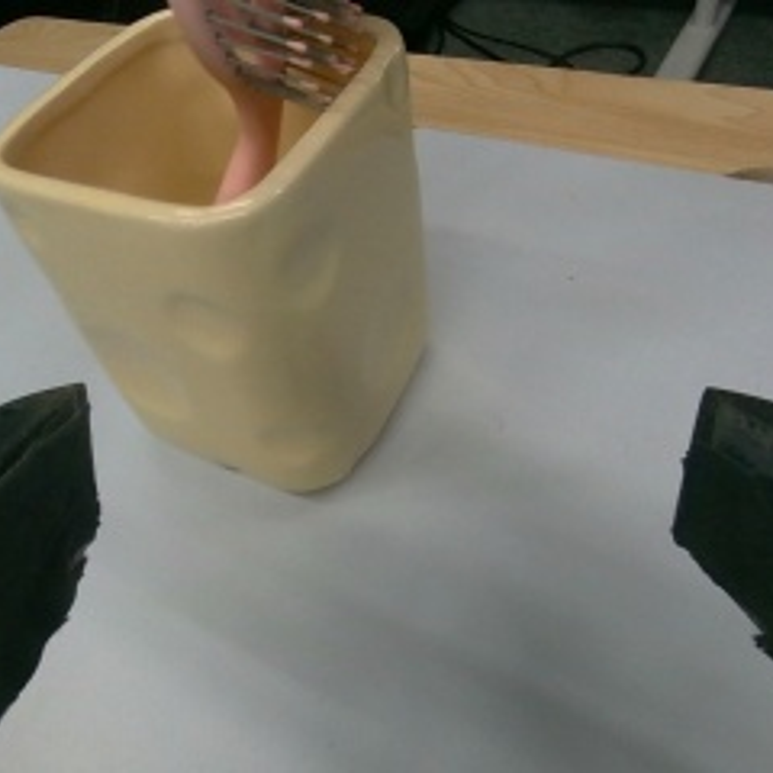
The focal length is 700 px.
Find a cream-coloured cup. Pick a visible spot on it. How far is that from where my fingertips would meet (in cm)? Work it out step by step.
Where the fingertips would meet: at (369, 426), depth ≈ 11.2 cm
Cream-coloured cup: at (246, 301), depth ≈ 14.6 cm
Ahead = object depth − fingertip depth = 14.6 − 11.2 = 3.4 cm
Right of the fingertips ≈ -2.3 cm
Down from the fingertips ≈ -2.4 cm
Straight-line distance = √(ahead² + right² + down²) = √(3.4² + (-2.3)² + (-2.4)²) = 4.8 cm
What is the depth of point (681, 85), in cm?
34.4
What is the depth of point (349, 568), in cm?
20.1
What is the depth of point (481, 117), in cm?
35.6
